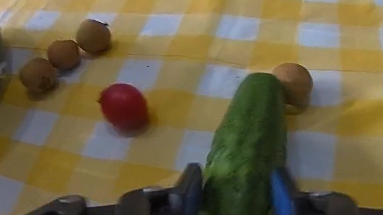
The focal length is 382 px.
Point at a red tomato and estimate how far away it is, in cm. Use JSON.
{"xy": [123, 105], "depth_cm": 22.4}
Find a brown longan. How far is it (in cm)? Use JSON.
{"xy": [293, 82], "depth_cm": 22.6}
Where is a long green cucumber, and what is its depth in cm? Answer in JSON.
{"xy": [247, 163], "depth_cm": 14.4}
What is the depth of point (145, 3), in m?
0.330
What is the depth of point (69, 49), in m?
0.272
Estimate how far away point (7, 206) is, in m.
0.201
